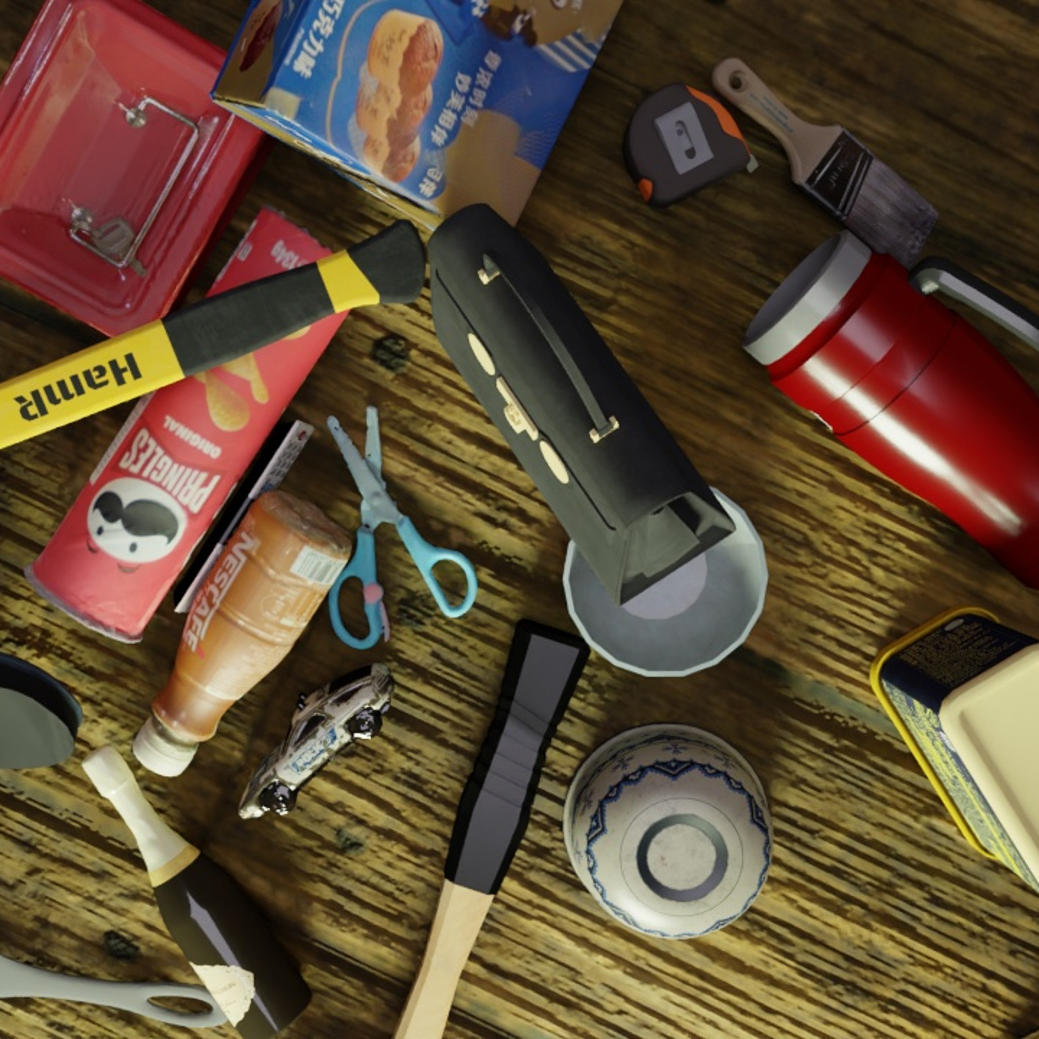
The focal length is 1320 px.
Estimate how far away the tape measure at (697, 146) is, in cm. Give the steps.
Opposite edges: (626, 166), (736, 121)
Actual size parallel to the image plane ≈ 6.2 cm
Apparent size = √((736 - 626)² + (166 - 121)²) = 119 px
Depth = focal length × actual size / apparent size = 1320 × 6.2 / 119 = 68.8 cm
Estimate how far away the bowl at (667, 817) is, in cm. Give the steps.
Opposite edges: (667, 723), (668, 939)
Actual size parallel to the image plane ≈ 11.6 cm
Apparent size = √((668 - 667)² + (939 - 723)²) = 216 px
Depth = focal length × actual size / apparent size = 1320 × 11.6 / 216 = 70.9 cm
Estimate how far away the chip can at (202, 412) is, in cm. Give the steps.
Opposite edges: (318, 244), (72, 619)
Actual size parallel to the image plane ≈ 23.8 cm
Apparent size = √((318 - 72)² + (619 - 244)²) = 448 px
Depth = focal length × actual size / apparent size = 1320 × 23.8 / 448 = 70.1 cm
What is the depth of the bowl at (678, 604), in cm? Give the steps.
Opposite edges: (570, 617), (763, 545)
Actual size parallel to the image plane ≈ 11.1 cm
Apparent size = √((763 - 570)² + (617 - 545)²) = 206 px
Depth = focal length × actual size / apparent size = 1320 × 11.1 / 206 = 71.1 cm
